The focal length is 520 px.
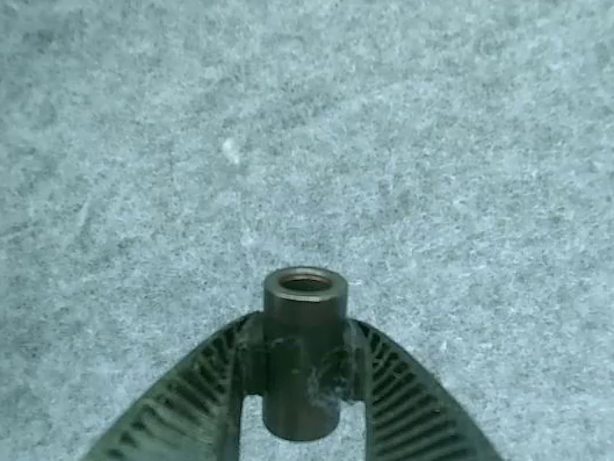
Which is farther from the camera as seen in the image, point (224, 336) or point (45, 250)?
point (45, 250)

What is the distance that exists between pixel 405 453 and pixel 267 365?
0.126 ft

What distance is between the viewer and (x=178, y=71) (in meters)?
0.18

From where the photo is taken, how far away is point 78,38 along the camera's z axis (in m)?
0.19

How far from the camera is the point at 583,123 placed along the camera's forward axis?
165mm

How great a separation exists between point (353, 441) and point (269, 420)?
0.06 meters

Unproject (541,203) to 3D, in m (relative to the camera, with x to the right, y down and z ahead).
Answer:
(0.075, -0.009, 0.165)

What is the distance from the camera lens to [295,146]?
0.575ft

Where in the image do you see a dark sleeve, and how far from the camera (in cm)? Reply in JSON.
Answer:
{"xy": [302, 361], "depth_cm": 11.0}

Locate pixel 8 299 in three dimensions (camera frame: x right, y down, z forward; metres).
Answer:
(-0.101, 0.023, 0.182)

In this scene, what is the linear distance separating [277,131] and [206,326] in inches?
2.72

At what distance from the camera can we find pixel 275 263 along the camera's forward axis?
0.17 meters

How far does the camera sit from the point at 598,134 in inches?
6.48

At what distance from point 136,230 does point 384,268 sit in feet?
0.28

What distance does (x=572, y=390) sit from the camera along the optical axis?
0.16m

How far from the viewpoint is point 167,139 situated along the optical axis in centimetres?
18.0

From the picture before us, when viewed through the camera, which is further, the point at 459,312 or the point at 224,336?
the point at 459,312
